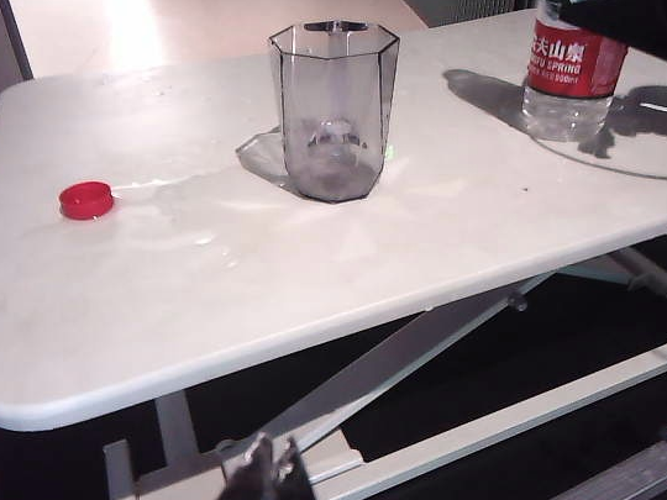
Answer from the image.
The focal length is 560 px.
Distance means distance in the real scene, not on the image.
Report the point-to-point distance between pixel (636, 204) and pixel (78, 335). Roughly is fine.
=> approx 36 centimeters
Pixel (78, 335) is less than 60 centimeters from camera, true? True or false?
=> True.
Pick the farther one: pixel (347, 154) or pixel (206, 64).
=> The farther one is pixel (206, 64).
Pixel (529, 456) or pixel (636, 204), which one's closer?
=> pixel (636, 204)
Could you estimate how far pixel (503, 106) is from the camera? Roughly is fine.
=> 52 centimeters from the camera.
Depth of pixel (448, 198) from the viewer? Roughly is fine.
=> Looks like 39 centimeters.
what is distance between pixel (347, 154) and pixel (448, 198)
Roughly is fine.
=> Just about 8 centimeters.
